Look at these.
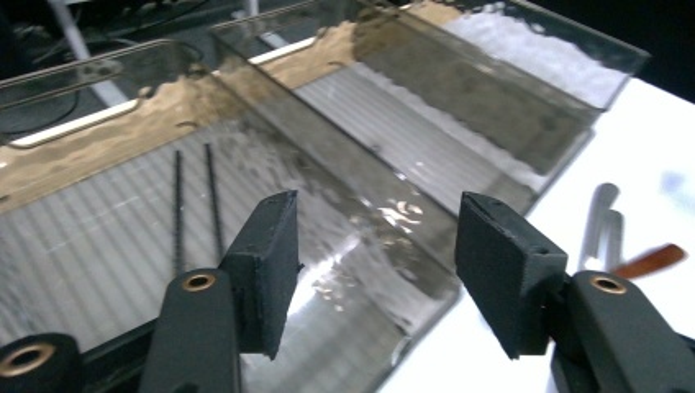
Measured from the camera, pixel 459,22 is 0.472 m away.
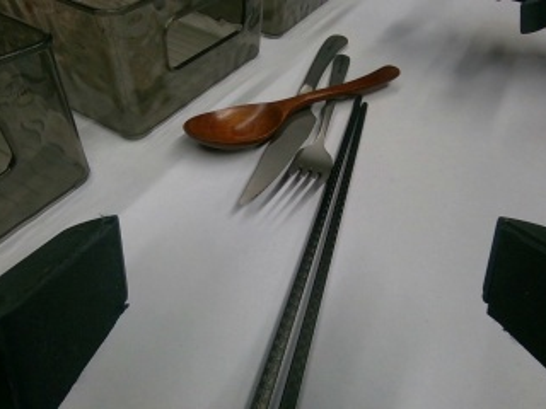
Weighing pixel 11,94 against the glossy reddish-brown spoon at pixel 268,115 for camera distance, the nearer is pixel 11,94.
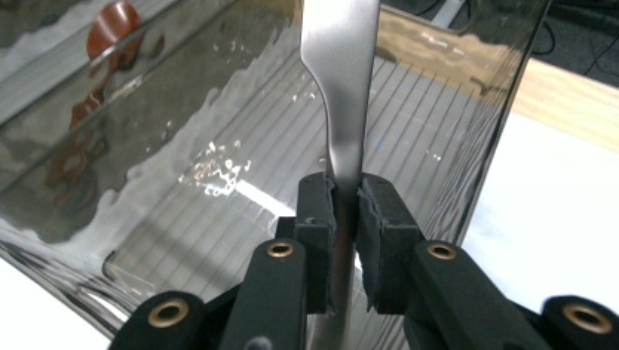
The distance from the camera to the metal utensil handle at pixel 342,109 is 0.088 m.
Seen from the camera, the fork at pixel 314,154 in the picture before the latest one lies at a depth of 0.233 m.
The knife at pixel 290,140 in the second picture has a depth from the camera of 0.235 m.
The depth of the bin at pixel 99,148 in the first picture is 0.266 m.
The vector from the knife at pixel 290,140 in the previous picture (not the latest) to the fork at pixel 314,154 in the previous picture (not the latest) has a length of 0.017 m.
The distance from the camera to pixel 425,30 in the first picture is 0.334 m.
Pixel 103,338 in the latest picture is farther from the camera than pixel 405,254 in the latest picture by 0.088 m.
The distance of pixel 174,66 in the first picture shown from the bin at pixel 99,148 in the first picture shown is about 0.084 m.
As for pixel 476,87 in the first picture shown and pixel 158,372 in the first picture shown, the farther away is pixel 476,87 in the first picture shown.
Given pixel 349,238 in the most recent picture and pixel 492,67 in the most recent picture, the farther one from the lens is pixel 492,67 in the most recent picture.
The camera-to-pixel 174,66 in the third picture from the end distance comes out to 0.270 m.
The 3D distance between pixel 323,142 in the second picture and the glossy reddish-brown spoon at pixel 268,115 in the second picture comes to 0.040 m.
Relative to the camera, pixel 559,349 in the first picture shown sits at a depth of 0.067 m.
